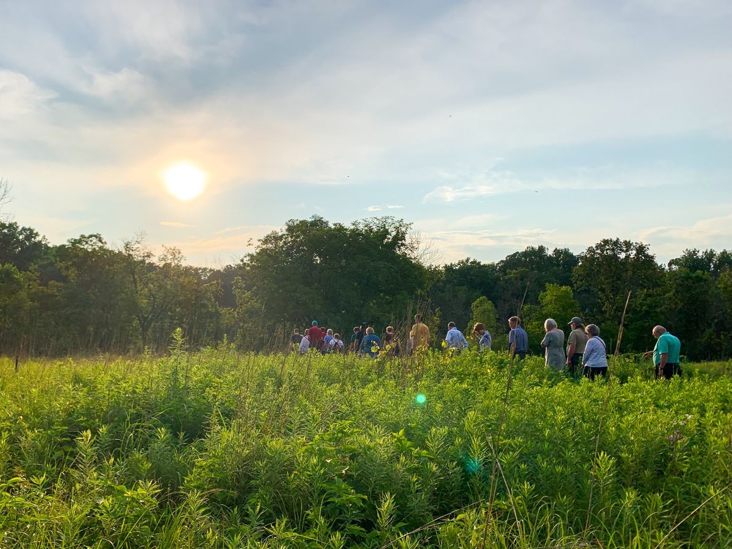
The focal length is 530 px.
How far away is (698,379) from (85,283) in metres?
32.3

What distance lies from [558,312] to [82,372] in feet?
110

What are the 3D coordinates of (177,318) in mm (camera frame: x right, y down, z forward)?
(-12401, 2874, 34719)

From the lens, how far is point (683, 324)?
35.8 m

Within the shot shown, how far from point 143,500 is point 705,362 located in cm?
2217

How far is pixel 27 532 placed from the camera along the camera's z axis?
10.7 ft

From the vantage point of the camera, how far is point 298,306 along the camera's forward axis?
34.8m

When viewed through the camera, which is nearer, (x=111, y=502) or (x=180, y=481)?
(x=111, y=502)

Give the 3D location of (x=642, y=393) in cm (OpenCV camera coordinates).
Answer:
(342, 147, 650)

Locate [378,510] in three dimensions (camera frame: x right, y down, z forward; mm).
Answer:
(79, 1495, 3340)

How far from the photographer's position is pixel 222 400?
609 centimetres

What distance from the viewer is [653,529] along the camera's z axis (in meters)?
3.30

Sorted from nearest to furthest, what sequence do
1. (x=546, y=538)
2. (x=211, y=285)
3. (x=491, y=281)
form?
1. (x=546, y=538)
2. (x=211, y=285)
3. (x=491, y=281)

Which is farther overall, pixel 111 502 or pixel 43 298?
pixel 43 298

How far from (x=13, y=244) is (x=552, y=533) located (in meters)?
48.7

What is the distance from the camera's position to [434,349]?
36.6 ft

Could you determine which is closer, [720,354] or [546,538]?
[546,538]

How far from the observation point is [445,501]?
3771mm

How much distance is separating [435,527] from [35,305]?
29137 mm

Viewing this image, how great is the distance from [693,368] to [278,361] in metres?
12.2

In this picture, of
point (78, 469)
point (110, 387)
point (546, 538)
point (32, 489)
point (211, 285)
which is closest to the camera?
point (546, 538)

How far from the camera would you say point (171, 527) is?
332 cm

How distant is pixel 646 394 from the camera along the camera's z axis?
6.39 meters
